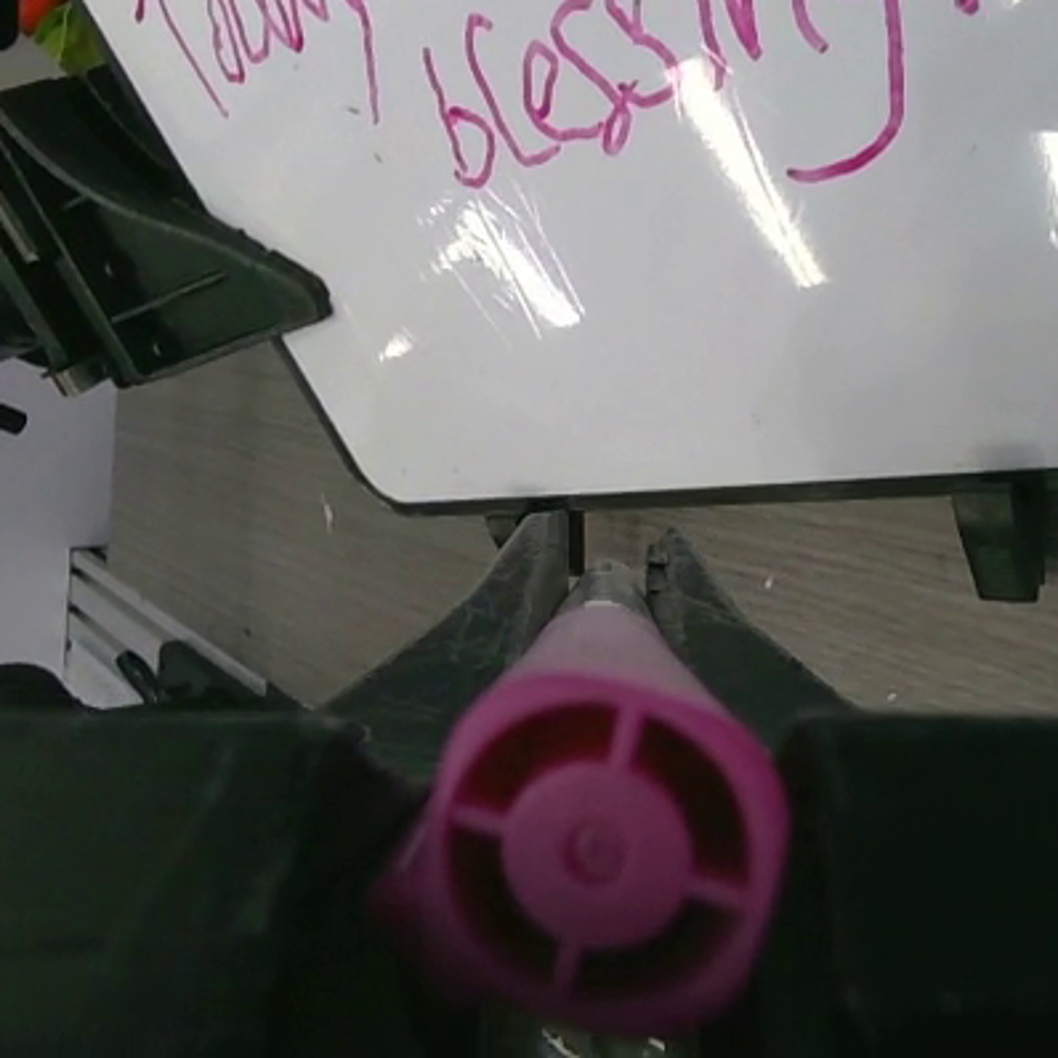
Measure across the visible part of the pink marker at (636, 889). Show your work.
Real span ≈ 1.8 cm
Edges: (459, 725), (742, 987)
Apparent span = √((742 − 459)² + (987 − 725)²) = 386 px
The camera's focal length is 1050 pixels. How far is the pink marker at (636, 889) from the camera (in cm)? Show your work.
Distance from the camera = focal length × real span / apparent span = 1050 × 1.8 / 386 = 4.9 cm
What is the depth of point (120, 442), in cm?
71.7
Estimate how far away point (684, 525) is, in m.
0.336
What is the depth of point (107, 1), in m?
0.300
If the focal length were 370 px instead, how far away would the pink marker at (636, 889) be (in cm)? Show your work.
Distance from the camera = focal length × real span / apparent span = 370 × 1.8 / 386 = 1.7 cm
